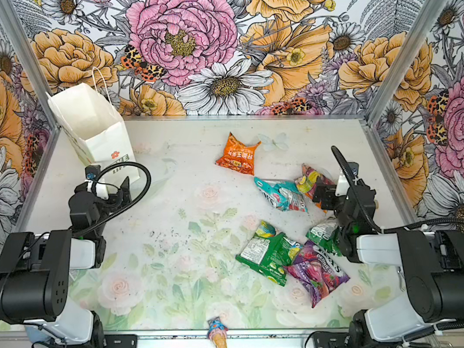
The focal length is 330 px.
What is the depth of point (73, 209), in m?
0.713
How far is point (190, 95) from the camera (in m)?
1.195
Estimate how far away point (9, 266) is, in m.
0.479
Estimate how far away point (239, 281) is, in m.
0.861
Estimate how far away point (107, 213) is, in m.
0.828
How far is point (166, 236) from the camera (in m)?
0.942
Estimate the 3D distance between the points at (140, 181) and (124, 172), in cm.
10.9
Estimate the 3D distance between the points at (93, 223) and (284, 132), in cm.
74.5
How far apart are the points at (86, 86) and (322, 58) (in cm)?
74.9
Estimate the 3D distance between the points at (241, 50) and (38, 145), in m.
0.765
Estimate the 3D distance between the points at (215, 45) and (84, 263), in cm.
73.1
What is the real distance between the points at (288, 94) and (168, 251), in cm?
69.4
